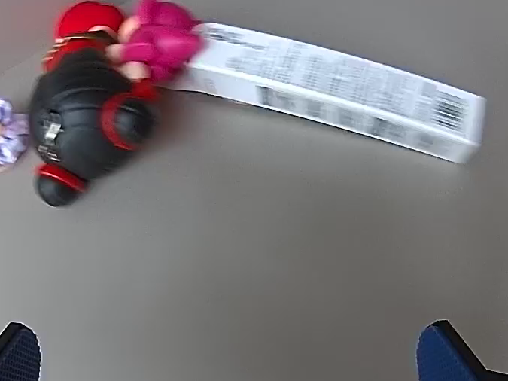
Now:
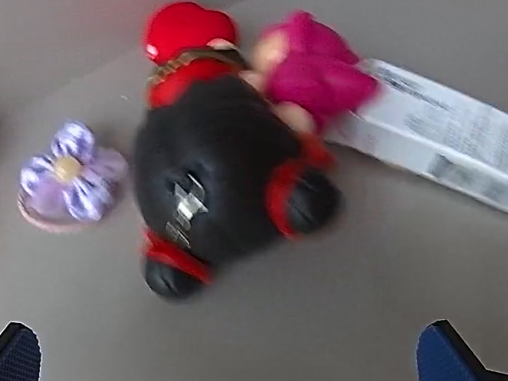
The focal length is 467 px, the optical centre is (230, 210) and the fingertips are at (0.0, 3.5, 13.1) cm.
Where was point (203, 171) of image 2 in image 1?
[61, 109]
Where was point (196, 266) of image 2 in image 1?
[73, 180]
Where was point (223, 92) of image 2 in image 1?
[80, 57]
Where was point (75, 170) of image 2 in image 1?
out of view
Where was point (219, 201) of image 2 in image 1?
[75, 128]
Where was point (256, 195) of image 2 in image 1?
[98, 121]
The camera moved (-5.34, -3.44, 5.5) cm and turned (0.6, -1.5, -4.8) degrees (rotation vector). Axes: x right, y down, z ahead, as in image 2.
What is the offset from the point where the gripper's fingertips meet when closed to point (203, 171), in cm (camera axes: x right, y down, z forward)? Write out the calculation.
In image 1: (61, 109)
Lens distortion: too large to triangulate
Depth ≈ 12.7 cm
Right of the camera = (x - centre x) × depth / focal length = (203 - 230) × 12.7 / 467 = -0.7 cm
Down from the camera = (y - centre y) × depth / focal length = (171 - 210) × 12.7 / 467 = -1.1 cm
From the fingertips = (right, down, depth) - fingertips = (-0.7, -1.1, 12.7) - (0.0, 3.5, 13.1) = (-0.7, -4.6, -0.4) cm
Would closing now pinch that exact spot? no
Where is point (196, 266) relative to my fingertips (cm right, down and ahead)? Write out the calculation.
In image 1: (73, 180)
Lens distortion: too large to triangulate
Depth ≈ 14.0 cm
Right of the camera = (x - centre x) × depth / focal length = (196 - 230) × 14.0 / 467 = -1.0 cm
Down from the camera = (y - centre y) × depth / focal length = (266 - 210) × 14.0 / 467 = 1.7 cm
From the fingertips = (right, down, depth) - fingertips = (-1.0, 1.7, 14.0) - (0.0, 3.5, 13.1) = (-1.0, -1.8, 0.9) cm
Would closing now pinch that exact spot? maybe
